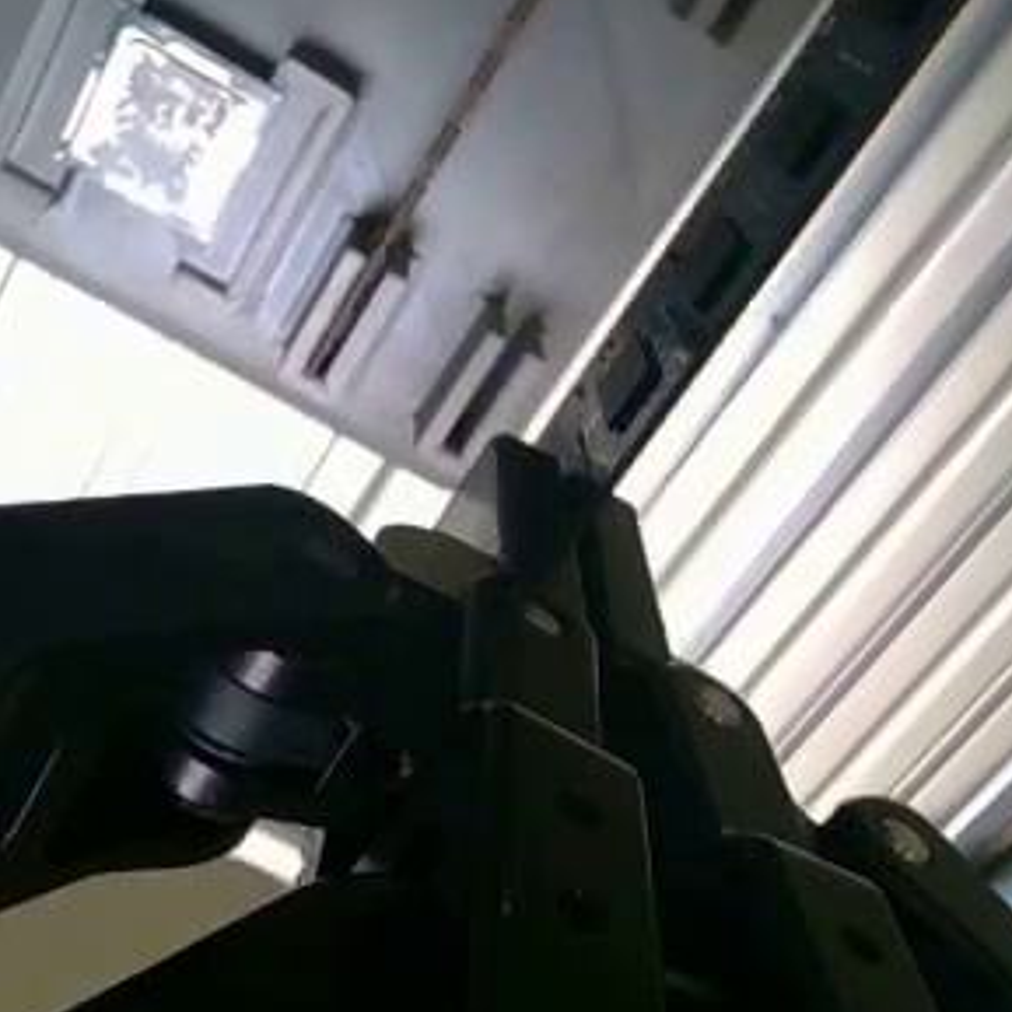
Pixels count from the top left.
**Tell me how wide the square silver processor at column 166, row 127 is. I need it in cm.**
About 3.6 cm.

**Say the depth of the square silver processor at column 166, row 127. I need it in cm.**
About 29.4 cm.

